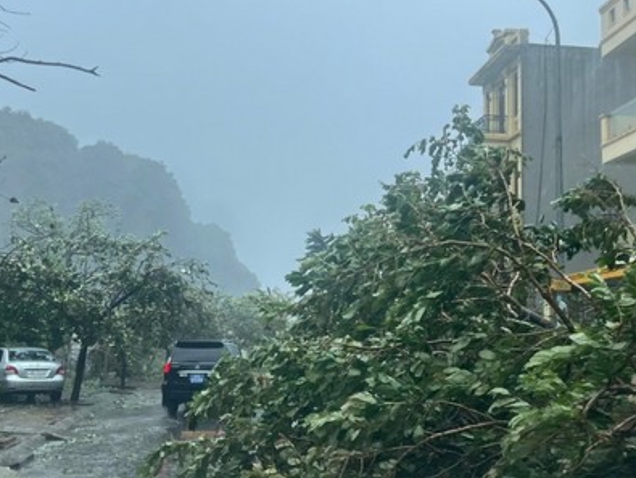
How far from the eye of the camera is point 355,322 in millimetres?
9571

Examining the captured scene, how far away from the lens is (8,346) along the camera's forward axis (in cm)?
2943

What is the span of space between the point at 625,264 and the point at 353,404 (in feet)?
7.50

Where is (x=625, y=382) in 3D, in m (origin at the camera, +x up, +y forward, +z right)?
(-0.96, 6.78, 2.06)

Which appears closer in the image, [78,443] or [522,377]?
[522,377]

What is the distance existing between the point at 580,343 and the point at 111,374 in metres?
40.4

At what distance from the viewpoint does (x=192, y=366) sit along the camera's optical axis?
21844 millimetres

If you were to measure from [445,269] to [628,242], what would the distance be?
1.65 meters

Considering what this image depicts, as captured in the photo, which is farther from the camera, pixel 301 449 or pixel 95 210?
pixel 95 210

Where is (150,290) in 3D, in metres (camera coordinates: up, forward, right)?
(-1.52, 29.50, -4.92)

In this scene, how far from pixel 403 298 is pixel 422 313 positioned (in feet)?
2.49

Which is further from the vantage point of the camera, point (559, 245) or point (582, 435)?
point (559, 245)

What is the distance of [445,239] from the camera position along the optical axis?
866 cm

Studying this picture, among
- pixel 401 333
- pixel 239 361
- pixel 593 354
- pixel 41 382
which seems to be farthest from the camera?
pixel 41 382

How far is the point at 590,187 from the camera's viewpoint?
29.0ft

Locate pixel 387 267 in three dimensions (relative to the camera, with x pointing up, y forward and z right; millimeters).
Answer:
(-280, 9724, 666)

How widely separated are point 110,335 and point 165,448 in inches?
817

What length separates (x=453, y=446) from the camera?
771 centimetres

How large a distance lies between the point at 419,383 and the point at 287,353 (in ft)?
6.00

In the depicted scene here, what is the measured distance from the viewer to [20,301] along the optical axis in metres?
27.2

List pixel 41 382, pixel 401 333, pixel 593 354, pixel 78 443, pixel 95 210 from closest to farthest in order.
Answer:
pixel 593 354
pixel 401 333
pixel 78 443
pixel 41 382
pixel 95 210

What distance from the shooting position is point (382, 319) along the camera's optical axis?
31.4 feet

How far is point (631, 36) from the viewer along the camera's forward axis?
23.9 meters
